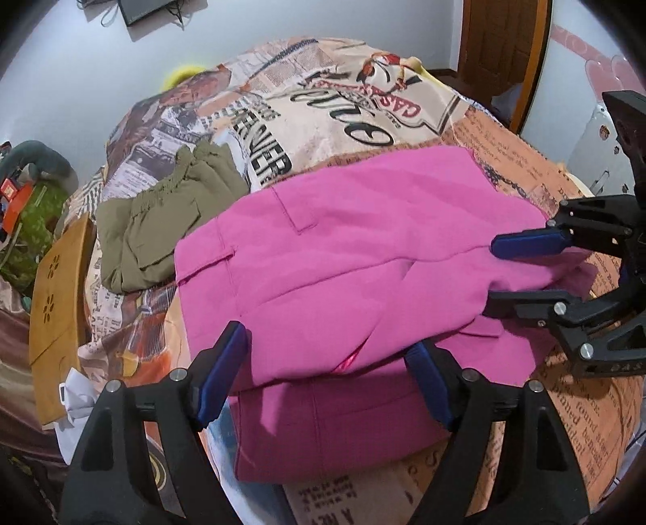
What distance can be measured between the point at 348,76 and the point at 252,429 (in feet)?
1.860

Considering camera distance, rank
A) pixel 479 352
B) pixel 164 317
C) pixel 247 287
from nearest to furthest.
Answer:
1. pixel 479 352
2. pixel 247 287
3. pixel 164 317

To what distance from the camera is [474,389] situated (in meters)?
0.061

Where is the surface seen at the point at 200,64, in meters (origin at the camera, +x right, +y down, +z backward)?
(-0.659, -1.047, -0.892)

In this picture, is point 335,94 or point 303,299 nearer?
point 303,299

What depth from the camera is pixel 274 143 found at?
0.286 meters

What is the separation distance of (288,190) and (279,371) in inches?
5.18

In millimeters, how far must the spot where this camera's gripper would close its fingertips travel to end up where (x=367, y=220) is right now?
74

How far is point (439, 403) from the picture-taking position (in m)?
0.067

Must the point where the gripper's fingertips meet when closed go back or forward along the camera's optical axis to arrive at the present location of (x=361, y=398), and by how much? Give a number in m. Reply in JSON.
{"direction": "back", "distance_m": 0.027}

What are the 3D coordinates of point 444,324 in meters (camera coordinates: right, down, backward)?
(0.056, 0.030, -0.103)

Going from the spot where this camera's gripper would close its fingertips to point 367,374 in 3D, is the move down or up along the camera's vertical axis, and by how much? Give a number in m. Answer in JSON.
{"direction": "down", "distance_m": 0.019}

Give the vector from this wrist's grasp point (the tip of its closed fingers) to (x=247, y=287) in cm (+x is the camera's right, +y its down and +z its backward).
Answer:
(-4.3, -1.9, -0.6)

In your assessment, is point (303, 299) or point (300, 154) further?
point (300, 154)

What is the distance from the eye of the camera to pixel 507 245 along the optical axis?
0.430 feet

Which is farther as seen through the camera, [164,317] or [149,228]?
[149,228]

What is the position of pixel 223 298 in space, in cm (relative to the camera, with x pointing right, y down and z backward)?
(-6.0, 2.3, -13.9)

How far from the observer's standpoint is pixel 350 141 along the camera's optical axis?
0.281m

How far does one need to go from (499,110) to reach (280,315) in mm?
1941

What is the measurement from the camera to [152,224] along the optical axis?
0.979 ft

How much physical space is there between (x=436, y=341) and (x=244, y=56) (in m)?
0.767

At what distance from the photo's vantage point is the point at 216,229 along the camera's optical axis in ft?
0.577

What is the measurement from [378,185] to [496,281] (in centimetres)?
11.5

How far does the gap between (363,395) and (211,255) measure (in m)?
0.131

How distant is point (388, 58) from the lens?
348mm

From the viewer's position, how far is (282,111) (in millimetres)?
322

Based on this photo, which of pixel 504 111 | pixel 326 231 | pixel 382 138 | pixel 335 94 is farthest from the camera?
pixel 504 111
